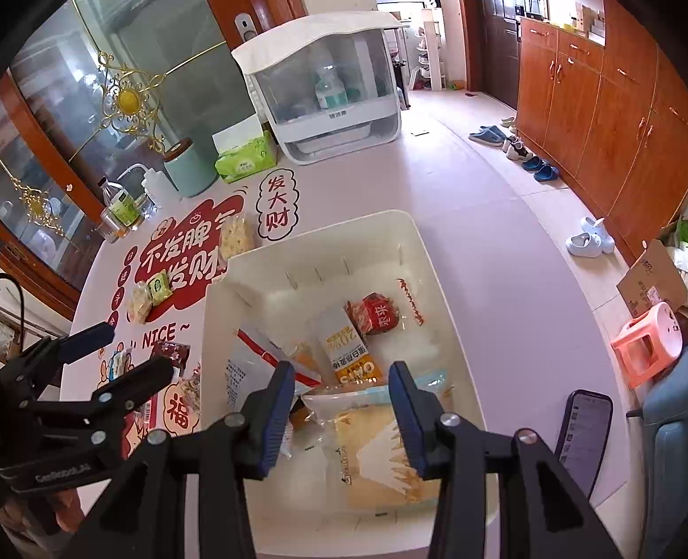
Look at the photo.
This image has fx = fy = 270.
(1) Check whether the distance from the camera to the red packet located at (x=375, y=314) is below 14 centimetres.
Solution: No
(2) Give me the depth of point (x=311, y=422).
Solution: About 25.8 centimetres
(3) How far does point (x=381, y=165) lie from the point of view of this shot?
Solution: About 47.9 centimetres
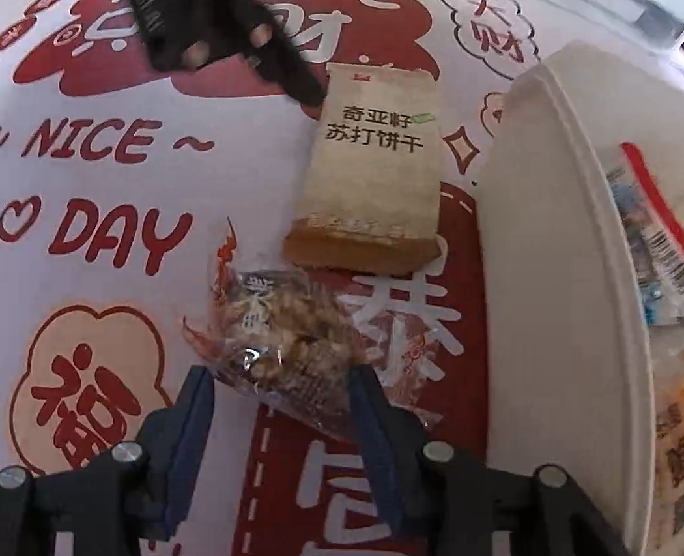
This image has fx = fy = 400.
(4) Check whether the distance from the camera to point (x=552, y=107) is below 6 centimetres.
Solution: No
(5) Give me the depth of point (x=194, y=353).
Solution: About 14.1 centimetres
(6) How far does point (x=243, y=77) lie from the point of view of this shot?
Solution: About 20.6 centimetres
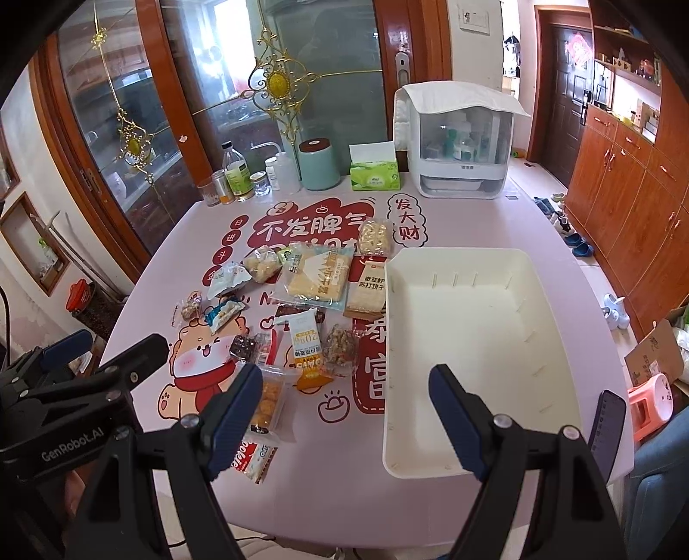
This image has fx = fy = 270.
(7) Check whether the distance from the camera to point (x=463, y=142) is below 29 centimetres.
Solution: No
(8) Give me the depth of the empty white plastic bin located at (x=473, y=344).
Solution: About 36.6 centimetres
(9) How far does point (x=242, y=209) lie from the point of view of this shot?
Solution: About 71.9 centimetres
